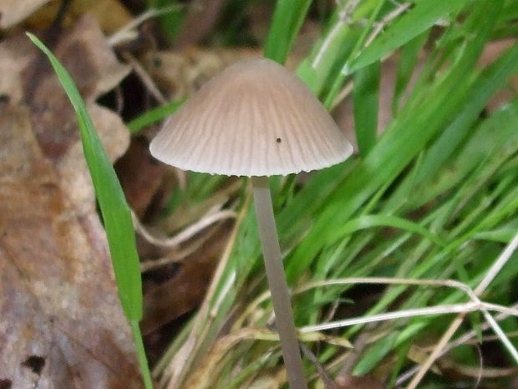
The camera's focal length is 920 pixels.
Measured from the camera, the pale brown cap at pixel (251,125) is 12.8cm away.
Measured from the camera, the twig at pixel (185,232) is 17.1cm away.
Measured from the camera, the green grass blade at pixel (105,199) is 13.2cm away.
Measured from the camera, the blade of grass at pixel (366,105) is 15.8cm away.
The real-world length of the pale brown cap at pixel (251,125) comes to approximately 2.6cm.
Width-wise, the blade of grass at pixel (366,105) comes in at 0.4cm.
